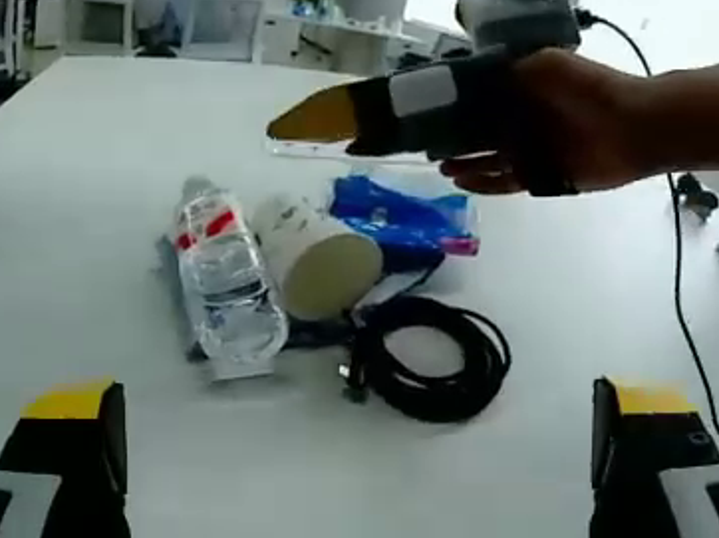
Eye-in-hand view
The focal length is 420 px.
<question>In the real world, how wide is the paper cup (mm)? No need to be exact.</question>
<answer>58 mm.</answer>
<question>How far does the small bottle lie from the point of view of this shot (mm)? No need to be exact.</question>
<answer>239 mm.</answer>
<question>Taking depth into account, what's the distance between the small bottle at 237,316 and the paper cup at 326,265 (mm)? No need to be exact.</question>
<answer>63 mm.</answer>
